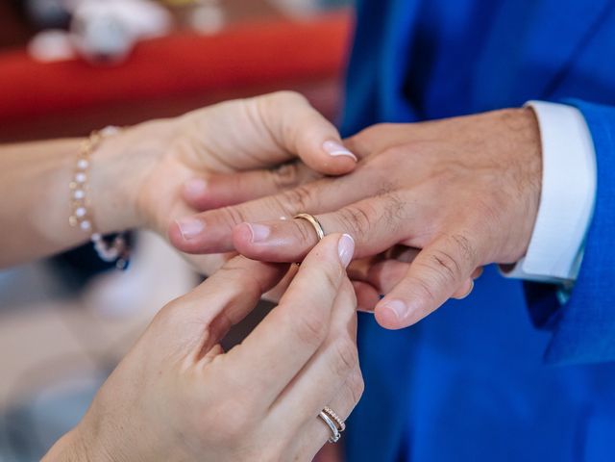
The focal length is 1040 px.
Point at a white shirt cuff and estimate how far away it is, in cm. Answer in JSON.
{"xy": [559, 195], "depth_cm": 47.9}
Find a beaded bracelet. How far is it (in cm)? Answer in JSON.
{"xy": [84, 203], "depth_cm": 58.8}
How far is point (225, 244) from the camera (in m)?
0.500
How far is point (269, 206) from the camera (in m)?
0.514
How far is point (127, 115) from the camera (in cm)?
86.0
